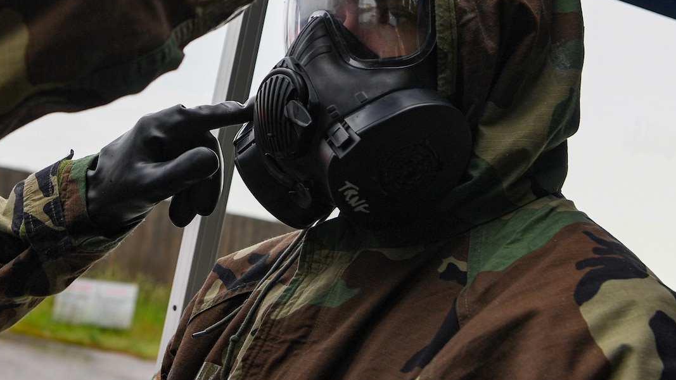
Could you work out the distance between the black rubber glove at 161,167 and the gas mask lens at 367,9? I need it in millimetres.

231

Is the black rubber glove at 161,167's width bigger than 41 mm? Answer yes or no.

Yes.

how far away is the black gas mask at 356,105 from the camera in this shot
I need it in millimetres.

942

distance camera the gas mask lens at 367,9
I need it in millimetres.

1001

